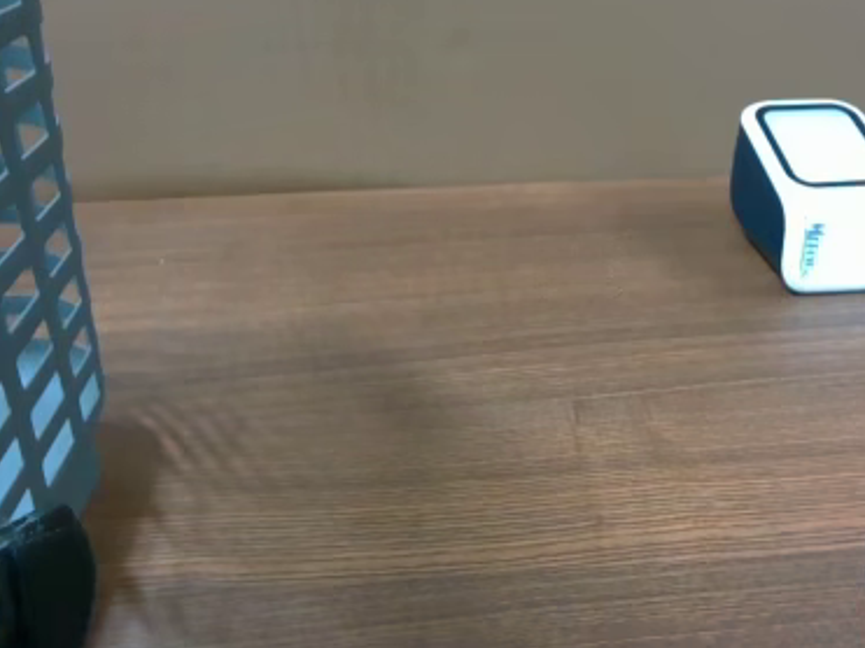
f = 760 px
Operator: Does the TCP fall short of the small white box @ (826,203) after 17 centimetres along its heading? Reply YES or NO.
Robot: YES
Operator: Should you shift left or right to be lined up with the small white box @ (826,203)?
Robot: Right!
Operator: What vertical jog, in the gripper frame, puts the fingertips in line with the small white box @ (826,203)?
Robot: Down by 8.7 centimetres
